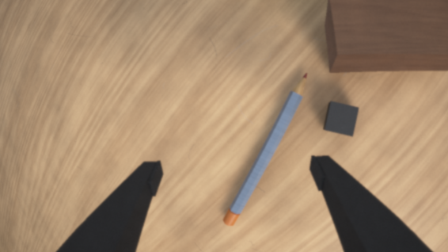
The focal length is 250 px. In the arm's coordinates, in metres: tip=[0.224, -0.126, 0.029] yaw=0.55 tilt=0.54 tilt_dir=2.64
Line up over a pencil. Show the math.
Pencil: at (266, 152)
Spot straight below the gripper: (260, 150)
Gap right in the picture ≈ 0.006 m
Gap up in the picture ≈ 0.000 m
Picture right, in the arm's axes = (cos(yaw), sin(yaw)) = (cos(0.55), sin(0.55)) = (0.853, 0.523)
Picture up, in the arm's axes = (-sin(yaw), cos(yaw)) = (-0.523, 0.853)
Move = gap right × picture right + gap up × picture up = 0.006 × (0.853, 0.523) + 0.000 × (-0.523, 0.853) = (0.005, 0.003) m
Goal = tip + move = (0.224, -0.126) + (0.005, 0.003) = (0.229, -0.123) m
Distance to move = √(0.005² + 0.003²) = 0.006 m
Lined up before the move (within 0.02 m)? 0.006 < 0.02, so yes
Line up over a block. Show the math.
Block: at (340, 118)
Spot straight below the gripper: (260, 150)
Gap right in the picture ≈ 0.059 m
Gap up in the picture ≈ 0.023 m
Picture right, in the arm's axes = (cos(yaw), sin(yaw)) = (cos(0.55), sin(0.55)) = (0.853, 0.523)
Picture up, in the arm's axes = (-sin(yaw), cos(yaw)) = (-0.523, 0.853)
Move = gap right × picture right + gap up × picture up = 0.059 × (0.853, 0.523) + 0.023 × (-0.523, 0.853) = (0.038, 0.050) m
Goal = tip + move = (0.224, -0.126) + (0.038, 0.050) = (0.262, -0.076) m
Distance to move = √(0.038² + 0.050²) = 0.063 m
Lined up before the move (within 0.02 m)? 0.063 ≥ 0.02, so no
